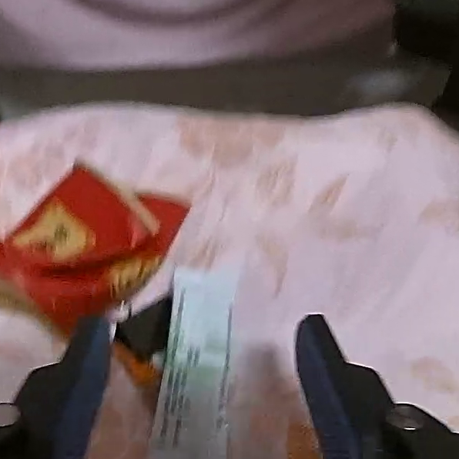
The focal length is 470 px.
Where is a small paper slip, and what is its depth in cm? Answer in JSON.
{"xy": [185, 455], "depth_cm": 12.6}
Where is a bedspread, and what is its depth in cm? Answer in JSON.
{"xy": [374, 222], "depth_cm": 17.7}
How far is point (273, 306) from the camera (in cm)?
16.2
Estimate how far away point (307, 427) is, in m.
0.126
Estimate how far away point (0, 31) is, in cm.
101.8
